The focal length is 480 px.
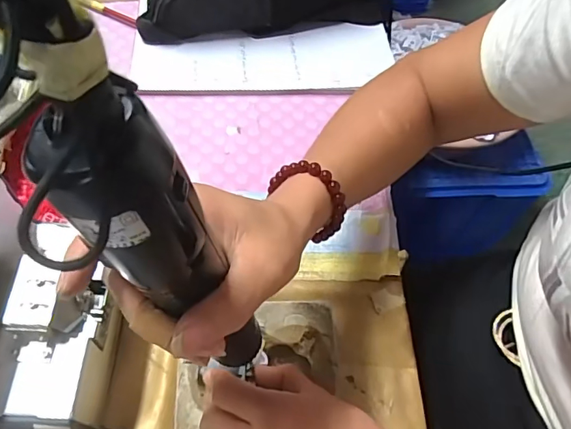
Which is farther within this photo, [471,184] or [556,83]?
[471,184]

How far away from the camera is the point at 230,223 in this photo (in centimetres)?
21.7

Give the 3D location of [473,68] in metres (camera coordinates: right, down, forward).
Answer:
(0.122, -0.097, 0.316)

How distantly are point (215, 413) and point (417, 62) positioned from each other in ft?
0.91

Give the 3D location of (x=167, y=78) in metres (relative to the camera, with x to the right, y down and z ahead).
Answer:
(-0.136, -0.155, 0.524)

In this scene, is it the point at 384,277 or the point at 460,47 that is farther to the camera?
the point at 384,277

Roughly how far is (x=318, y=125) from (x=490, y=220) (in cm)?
72.1

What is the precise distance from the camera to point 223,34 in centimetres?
54.3

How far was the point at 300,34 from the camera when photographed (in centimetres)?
55.4

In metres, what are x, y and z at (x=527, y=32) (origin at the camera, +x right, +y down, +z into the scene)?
(0.137, -0.105, 0.275)

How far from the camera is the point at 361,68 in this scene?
534mm

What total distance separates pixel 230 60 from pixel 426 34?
2.023ft

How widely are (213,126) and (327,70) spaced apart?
14.4cm

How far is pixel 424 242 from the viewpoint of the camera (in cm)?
111.7

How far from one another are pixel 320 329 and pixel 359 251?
0.293ft

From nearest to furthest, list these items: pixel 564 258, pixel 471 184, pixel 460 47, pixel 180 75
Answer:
pixel 564 258 < pixel 460 47 < pixel 180 75 < pixel 471 184

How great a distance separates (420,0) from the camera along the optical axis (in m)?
1.86

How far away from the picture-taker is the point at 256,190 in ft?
1.49

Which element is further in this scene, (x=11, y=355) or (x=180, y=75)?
(x=180, y=75)

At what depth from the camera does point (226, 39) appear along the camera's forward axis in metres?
0.55

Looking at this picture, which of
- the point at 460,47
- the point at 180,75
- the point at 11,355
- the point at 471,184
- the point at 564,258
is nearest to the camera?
the point at 564,258

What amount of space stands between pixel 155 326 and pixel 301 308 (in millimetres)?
186

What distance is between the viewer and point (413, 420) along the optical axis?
370 millimetres
